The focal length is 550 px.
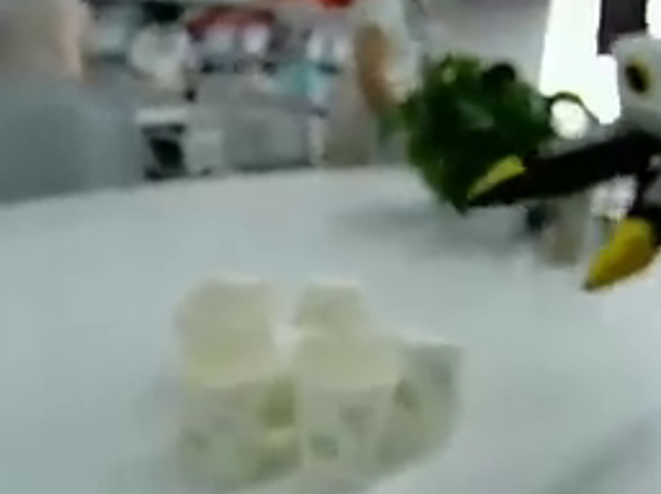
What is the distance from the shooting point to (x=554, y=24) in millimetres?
4962

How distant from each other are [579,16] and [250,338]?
5.595 m

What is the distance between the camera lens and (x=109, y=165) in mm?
1138

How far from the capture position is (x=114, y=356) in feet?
1.534

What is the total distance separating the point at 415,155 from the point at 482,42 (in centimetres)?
543.1

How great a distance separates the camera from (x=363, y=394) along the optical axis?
0.306 m

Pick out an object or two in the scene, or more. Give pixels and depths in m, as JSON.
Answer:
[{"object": "grey chair", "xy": [39, 150], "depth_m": 1.037}, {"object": "potted green plant", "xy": [479, 137], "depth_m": 0.792}]

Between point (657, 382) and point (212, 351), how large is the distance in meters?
0.443

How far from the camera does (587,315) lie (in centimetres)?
64.2

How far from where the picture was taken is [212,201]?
1.052m

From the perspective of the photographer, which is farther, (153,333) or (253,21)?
(253,21)

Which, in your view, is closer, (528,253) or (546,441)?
(546,441)

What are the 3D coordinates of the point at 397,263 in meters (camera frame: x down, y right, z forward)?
(0.023, 0.094, 0.768)

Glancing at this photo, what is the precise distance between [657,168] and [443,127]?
542mm

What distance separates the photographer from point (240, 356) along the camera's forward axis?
0.340 meters

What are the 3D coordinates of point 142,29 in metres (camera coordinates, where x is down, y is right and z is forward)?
(-2.029, -1.719, 4.556)

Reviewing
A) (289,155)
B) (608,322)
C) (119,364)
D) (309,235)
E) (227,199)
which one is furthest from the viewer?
(289,155)

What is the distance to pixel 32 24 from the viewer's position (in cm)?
192.7
